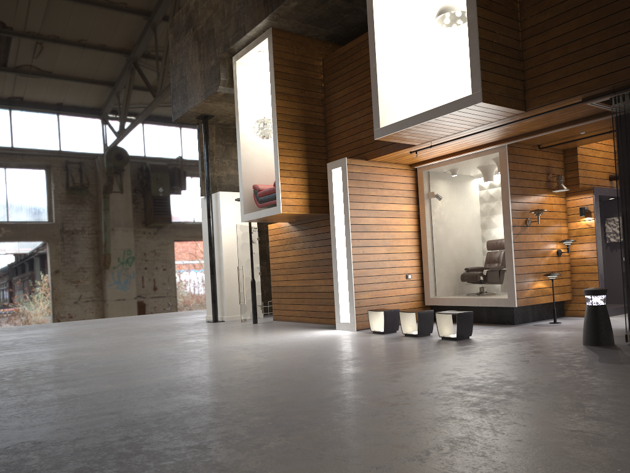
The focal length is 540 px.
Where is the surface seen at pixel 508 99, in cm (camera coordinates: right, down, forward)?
(252, -214, 710)

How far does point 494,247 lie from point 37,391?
330 inches

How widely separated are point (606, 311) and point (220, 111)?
9.73m

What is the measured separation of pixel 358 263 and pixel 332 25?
181 inches

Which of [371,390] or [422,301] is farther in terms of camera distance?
[422,301]

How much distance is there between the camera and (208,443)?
351 cm

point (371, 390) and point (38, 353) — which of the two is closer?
point (371, 390)

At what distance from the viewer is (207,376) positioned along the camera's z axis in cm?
594

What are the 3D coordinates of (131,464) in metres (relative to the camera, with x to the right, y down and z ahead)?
(-1.07, 1.17, 3.19)

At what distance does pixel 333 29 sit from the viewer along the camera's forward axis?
34.6 feet

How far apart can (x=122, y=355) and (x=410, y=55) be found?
6452 millimetres

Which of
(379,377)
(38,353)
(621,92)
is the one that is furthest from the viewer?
(38,353)

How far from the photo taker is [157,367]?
6.77m

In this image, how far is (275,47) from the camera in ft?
33.9

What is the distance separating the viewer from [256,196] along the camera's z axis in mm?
11290

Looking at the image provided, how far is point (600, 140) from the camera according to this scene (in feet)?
30.6

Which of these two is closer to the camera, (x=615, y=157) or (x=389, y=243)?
(x=615, y=157)

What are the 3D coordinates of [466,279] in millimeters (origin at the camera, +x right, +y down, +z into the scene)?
(2938, 312, 10555)

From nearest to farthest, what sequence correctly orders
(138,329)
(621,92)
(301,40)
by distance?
(621,92)
(301,40)
(138,329)

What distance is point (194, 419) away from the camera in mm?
4133

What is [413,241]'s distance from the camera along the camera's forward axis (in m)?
10.6

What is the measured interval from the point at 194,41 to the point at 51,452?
1106cm

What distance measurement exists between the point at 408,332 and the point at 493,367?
3032 millimetres
